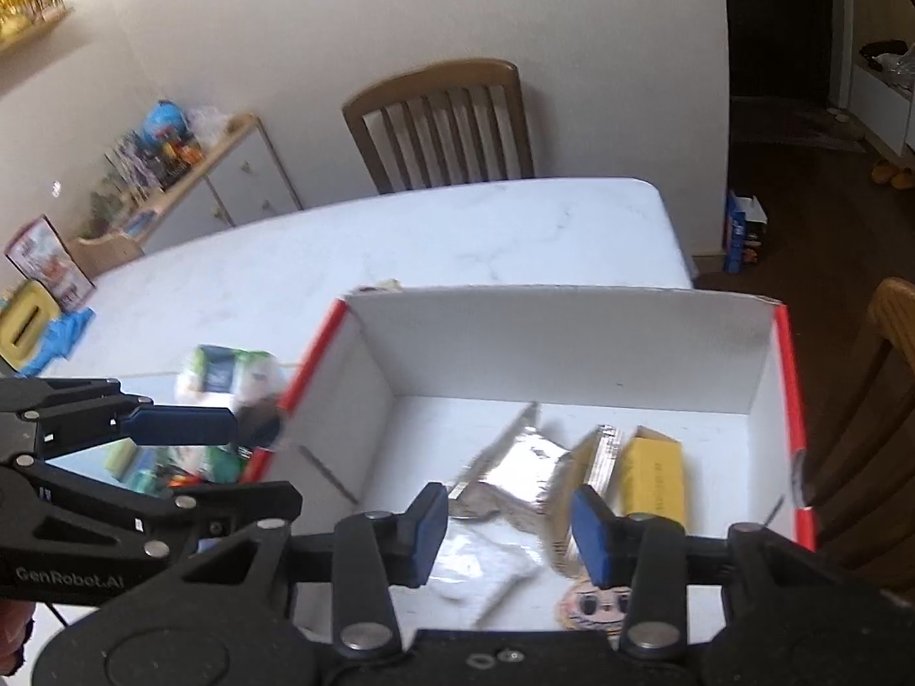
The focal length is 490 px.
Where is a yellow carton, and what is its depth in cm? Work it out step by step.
Position in the image: (651, 465)
Endpoints: (621, 478), (683, 476)
Size in pixels = sqrt((683 - 621)^2 + (478 - 476)^2) = 62 px
True size ≈ 3.7 cm
Distance = focal length * true size / size in pixels = 490 * 3.7 / 62 = 29.2 cm
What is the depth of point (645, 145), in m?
1.176
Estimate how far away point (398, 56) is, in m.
1.019
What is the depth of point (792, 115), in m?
2.065
